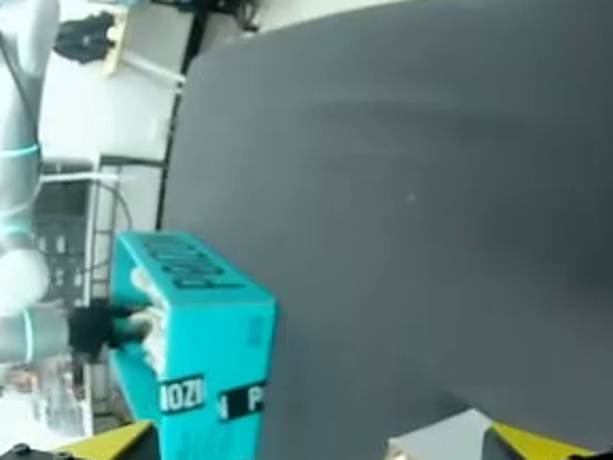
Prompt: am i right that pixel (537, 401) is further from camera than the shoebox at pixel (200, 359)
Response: nope

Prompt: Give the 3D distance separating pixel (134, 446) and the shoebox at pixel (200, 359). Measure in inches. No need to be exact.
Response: 19 inches

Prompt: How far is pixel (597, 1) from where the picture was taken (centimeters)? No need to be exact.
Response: 26 centimeters

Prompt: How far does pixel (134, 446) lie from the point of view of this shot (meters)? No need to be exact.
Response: 0.09 meters

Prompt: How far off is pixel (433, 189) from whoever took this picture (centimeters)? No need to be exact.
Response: 40 centimeters

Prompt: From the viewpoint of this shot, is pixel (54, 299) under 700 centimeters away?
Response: yep

